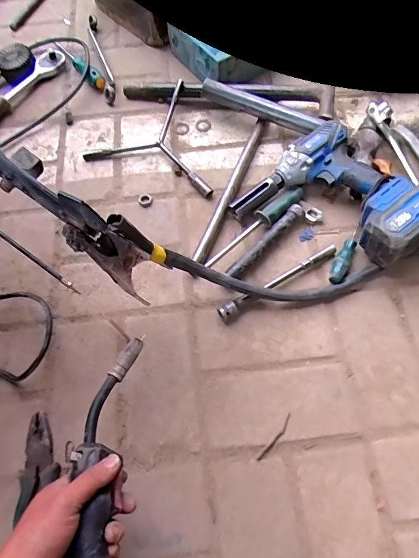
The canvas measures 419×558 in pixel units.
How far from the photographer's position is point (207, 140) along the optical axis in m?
0.695

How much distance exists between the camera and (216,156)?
67.9 cm

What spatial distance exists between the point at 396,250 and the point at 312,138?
0.728 ft

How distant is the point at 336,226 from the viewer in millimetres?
608

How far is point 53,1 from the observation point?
0.853 meters

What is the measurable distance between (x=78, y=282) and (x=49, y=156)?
9.90 inches

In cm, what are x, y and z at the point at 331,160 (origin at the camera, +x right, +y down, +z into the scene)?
(18.7, -18.2, 59.8)

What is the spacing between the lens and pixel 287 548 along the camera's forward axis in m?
0.436

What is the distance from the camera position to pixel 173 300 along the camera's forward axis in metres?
0.574

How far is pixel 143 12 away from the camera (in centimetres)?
72.5

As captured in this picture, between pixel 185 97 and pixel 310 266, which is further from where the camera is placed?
pixel 185 97

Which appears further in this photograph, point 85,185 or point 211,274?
point 85,185

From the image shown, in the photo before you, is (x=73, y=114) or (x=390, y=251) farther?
(x=73, y=114)

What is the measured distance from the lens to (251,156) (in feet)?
2.195

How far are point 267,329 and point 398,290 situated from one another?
204 millimetres

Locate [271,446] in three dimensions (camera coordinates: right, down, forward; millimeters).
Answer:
(76, 207, 482)

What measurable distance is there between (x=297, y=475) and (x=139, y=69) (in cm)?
75.9

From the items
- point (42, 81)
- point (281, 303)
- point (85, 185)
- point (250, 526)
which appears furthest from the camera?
point (42, 81)

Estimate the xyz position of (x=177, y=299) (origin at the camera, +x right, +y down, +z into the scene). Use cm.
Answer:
(-4.8, 3.1, 57.3)

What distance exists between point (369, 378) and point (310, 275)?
16.2 centimetres

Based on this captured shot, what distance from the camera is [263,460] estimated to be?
477 millimetres

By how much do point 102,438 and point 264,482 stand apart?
0.205m

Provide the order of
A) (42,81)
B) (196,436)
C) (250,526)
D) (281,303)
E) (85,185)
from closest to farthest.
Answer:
(250,526) → (196,436) → (281,303) → (85,185) → (42,81)
